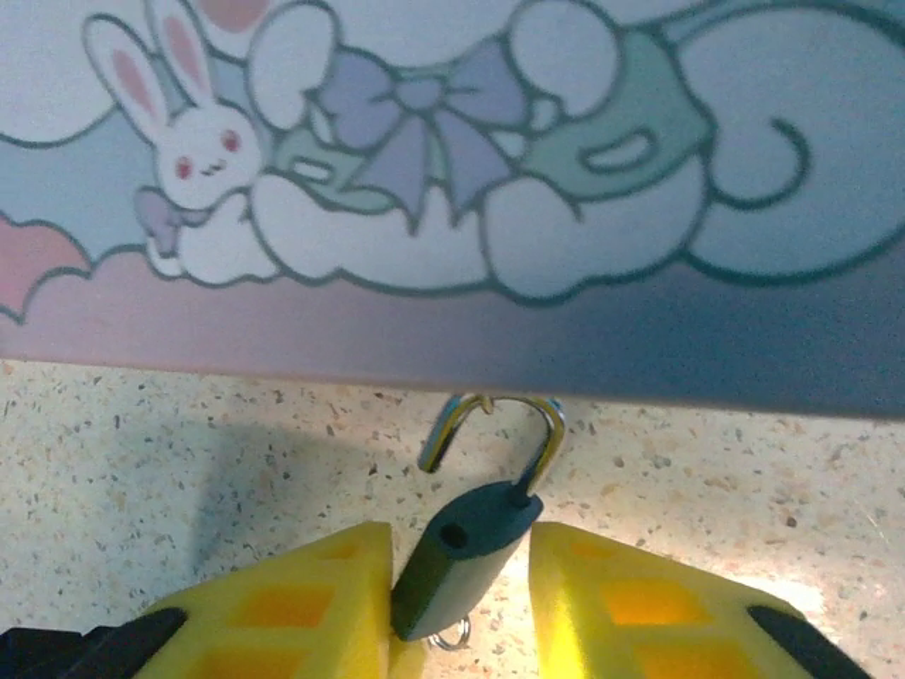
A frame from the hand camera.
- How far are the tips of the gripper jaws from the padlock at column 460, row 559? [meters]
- Distance is 0.014m.
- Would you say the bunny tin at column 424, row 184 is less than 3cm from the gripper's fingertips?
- no
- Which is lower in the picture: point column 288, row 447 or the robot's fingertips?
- In the picture, the robot's fingertips appear lower than point column 288, row 447.
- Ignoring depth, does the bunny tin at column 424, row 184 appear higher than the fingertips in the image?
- Yes.
